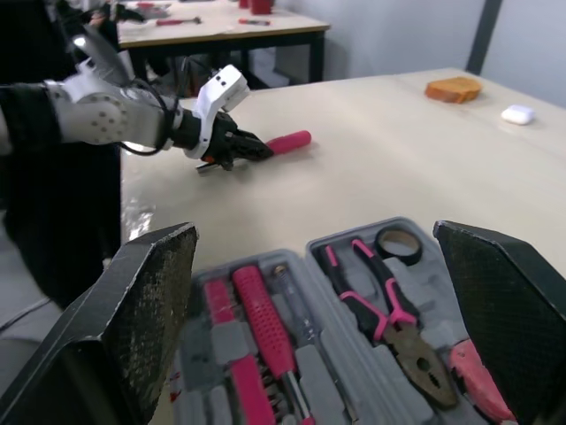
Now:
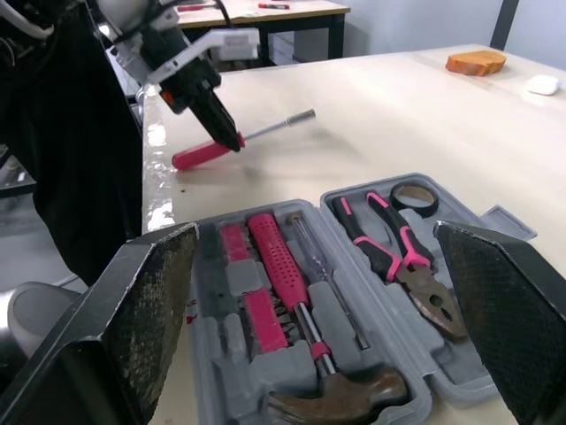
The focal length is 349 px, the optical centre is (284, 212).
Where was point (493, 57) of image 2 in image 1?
[469, 85]
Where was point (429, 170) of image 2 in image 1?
[411, 212]
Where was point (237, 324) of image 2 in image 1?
[223, 399]
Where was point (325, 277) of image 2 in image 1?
[313, 339]
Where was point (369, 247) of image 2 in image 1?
[355, 304]
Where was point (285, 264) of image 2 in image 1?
[271, 326]
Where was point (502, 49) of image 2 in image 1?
[479, 74]
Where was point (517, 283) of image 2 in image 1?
on the gripper
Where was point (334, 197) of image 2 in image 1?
[319, 245]
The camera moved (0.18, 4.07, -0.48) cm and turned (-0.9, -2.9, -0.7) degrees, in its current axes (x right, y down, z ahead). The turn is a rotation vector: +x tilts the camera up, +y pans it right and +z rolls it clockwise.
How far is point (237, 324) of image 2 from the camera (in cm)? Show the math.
In image 1: (223, 399)
Lens distortion: small
Without the rotation = (223, 399) rotated by (0.9, 2.9, 0.7) degrees = (239, 390)
Disparity in y = 390 - 324 = 66 px
Pixels from centre = 390 - 212 = 178 px
Depth = (focal length * move down - pixels from centre * move ahead) / disparity = (349 * 4.07 - 178 * (-0.48)) / 66 = (1420.43 - (-85.44)) / 66 = 1505.87 / 66 = 22.8 cm
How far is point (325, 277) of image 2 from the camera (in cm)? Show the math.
In image 1: (313, 339)
Lens distortion: small
Without the rotation = (313, 339) rotated by (0.9, 2.9, 0.7) degrees = (329, 334)
Disparity in y = 334 - 277 = 57 px
Pixels from centre = 334 - 212 = 122 px
Depth = (focal length * move down - pixels from centre * move ahead) / disparity = (349 * 4.07 - 122 * (-0.48)) / 57 = (1420.43 - (-58.56)) / 57 = 1478.99 / 57 = 25.9 cm
